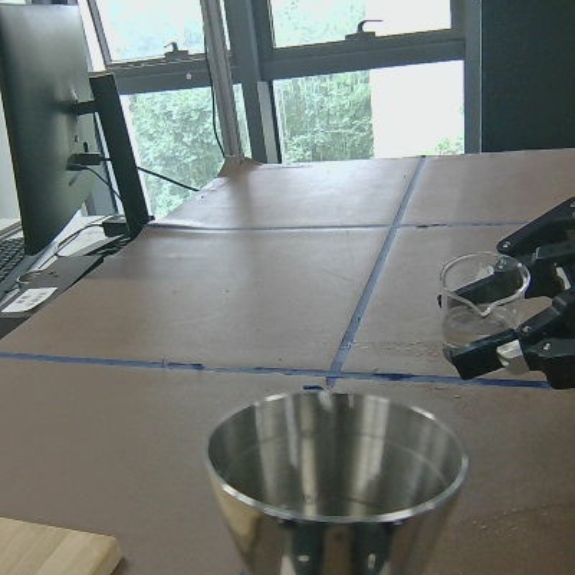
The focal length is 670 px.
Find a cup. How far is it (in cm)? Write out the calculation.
Pixel: (485, 283)
Edge pixels: (440, 300), (521, 300)
Apparent size = 521 − 440 = 81 px
Actual size ≈ 4.2 cm
Depth = focal length × actual size / apparent size = 670 × 4.2 / 81 = 34.7 cm
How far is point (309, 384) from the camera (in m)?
0.601
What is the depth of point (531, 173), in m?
1.095
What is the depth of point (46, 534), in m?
0.440
